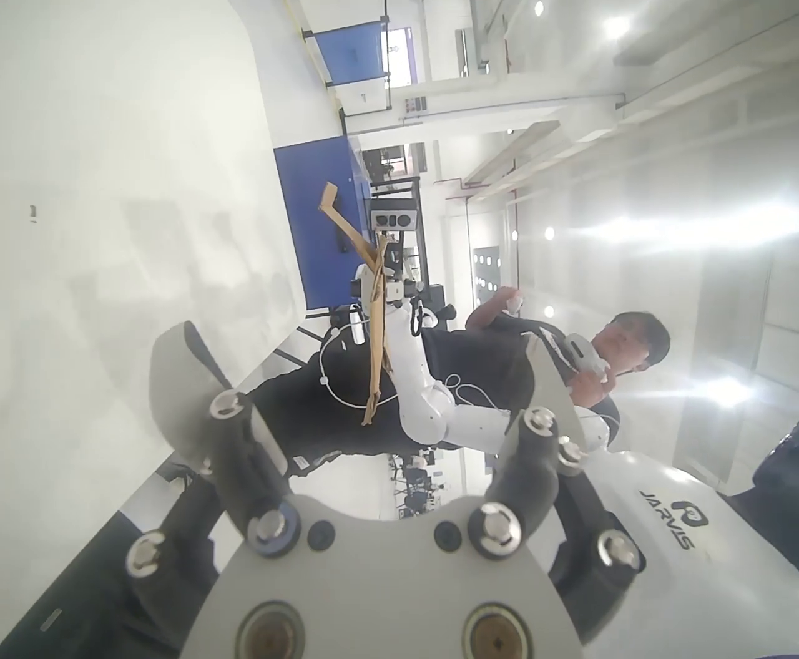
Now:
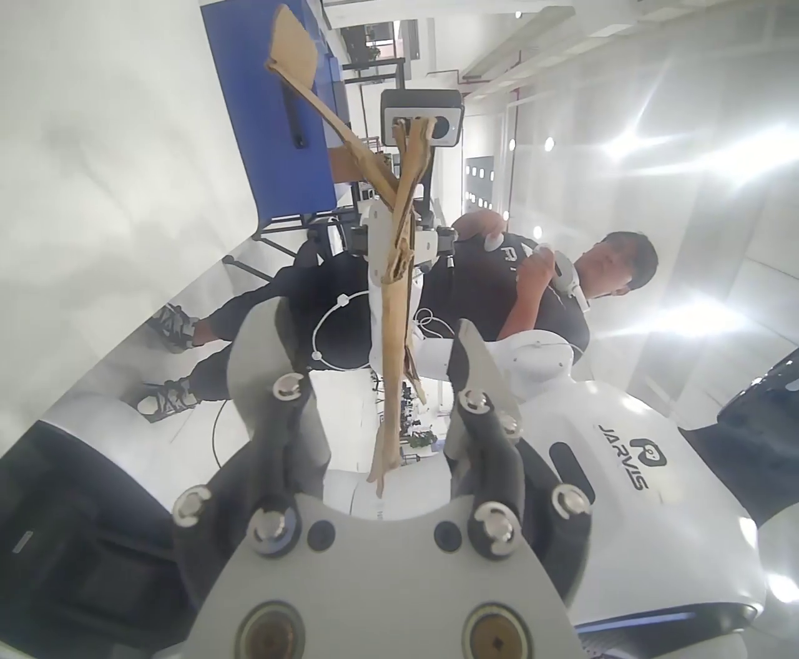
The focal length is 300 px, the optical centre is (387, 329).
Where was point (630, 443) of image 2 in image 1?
[672, 506]
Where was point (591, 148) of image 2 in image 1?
[590, 233]
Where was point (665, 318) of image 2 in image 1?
[696, 391]
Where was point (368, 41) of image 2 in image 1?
[383, 160]
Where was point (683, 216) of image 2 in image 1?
[692, 289]
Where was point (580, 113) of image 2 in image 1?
[576, 206]
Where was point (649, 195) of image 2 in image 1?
[654, 272]
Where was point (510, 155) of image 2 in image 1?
[514, 244]
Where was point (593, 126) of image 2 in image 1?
[590, 216]
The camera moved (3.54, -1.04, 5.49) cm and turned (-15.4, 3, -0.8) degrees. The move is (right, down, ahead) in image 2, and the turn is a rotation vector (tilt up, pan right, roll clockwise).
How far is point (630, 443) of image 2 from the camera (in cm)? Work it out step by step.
Same point in image 1: (672, 506)
Lens distortion: too large to triangulate
Estimated depth ≈ 29.5 cm
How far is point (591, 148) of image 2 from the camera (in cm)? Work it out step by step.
Same point in image 1: (590, 233)
Lens distortion: too large to triangulate
Estimated depth ≈ 486.5 cm
